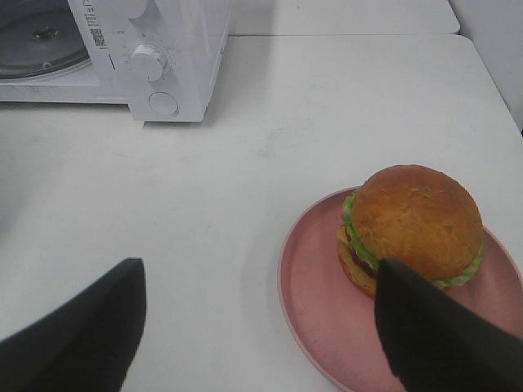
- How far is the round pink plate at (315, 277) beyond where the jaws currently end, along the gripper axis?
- Approximately 8.9 inches.
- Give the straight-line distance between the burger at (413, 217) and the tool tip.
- About 8.7 inches.
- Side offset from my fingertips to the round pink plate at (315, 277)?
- Looks like 2.2 inches to the right.
